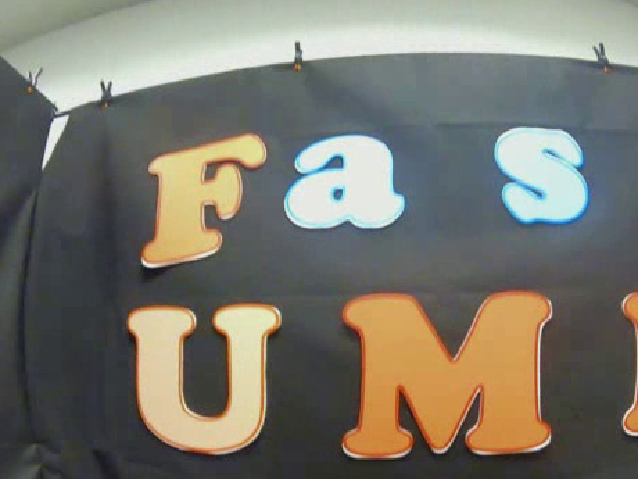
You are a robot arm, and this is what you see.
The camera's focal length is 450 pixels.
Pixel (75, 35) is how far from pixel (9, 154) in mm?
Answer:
approx. 1973 mm
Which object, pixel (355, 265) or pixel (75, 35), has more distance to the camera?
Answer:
pixel (75, 35)
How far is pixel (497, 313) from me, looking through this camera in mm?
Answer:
approx. 649 mm
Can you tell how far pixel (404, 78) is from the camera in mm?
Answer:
approx. 928 mm
